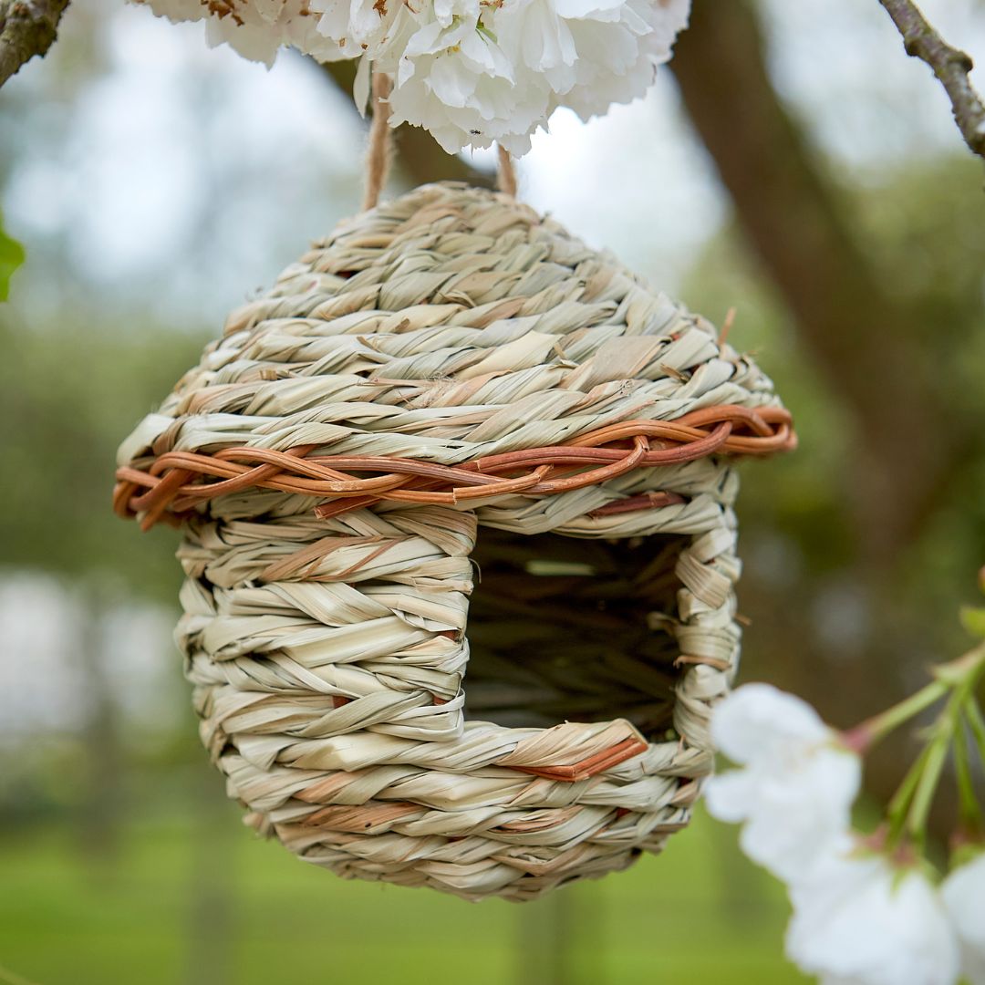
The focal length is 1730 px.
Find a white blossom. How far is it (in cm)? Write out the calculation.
Location: (782, 780)
Edge pixels: (751, 686), (810, 871)
Apparent size = √((810 − 751)² + (871 − 686)²) = 194 px
True size ≈ 3.6 cm
Depth = focal length × true size ÷ apparent size = 1730 × 3.6 ÷ 194 = 32.1 cm
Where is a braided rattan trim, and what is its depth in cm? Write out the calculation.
Location: (443, 479)
Edge pixels: (113, 499), (793, 440)
Apparent size = √((793 − 113)² + (499 − 440)²) = 683 px
True size ≈ 17.4 cm
Depth = focal length × true size ÷ apparent size = 1730 × 17.4 ÷ 683 = 44.1 cm
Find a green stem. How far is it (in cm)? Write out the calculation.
Location: (930, 775)
Edge pixels: (912, 837), (952, 698)
Apparent size = √((952 − 912)² + (837 − 698)²) = 145 px
True size ≈ 2.6 cm
Depth = focal length × true size ÷ apparent size = 1730 × 2.6 ÷ 145 = 31.0 cm
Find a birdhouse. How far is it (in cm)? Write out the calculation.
Location: (460, 549)
Edge pixels: (445, 184), (470, 898)
Apparent size = √((470 − 445)² + (898 − 184)²) = 714 px
True size ≈ 19.1 cm
Depth = focal length × true size ÷ apparent size = 1730 × 19.1 ÷ 714 = 46.3 cm
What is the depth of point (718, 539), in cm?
49.1
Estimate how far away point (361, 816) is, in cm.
45.5
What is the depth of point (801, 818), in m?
0.318
